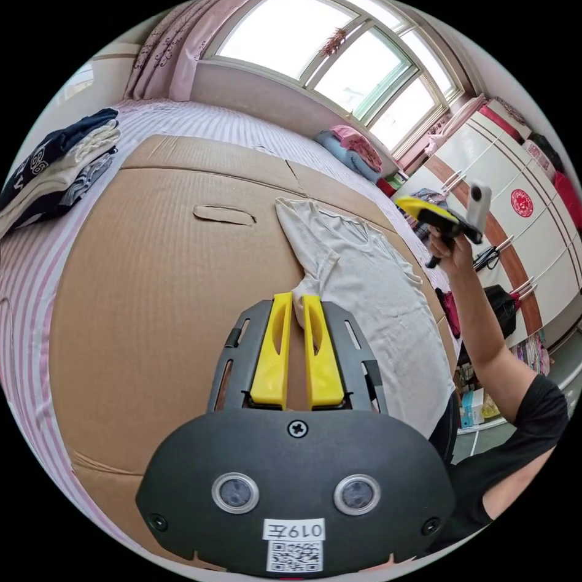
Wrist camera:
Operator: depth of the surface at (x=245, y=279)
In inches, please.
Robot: about 10.8 inches
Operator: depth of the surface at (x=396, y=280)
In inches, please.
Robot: about 21.7 inches
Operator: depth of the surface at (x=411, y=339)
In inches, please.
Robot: about 17.2 inches
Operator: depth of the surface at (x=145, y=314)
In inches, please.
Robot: about 6.8 inches
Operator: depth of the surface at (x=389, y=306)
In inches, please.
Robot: about 17.8 inches
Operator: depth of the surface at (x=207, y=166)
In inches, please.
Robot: about 15.2 inches
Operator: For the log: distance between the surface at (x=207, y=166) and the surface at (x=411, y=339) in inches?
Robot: about 30.9 inches
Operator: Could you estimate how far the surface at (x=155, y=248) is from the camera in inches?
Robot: about 8.6 inches
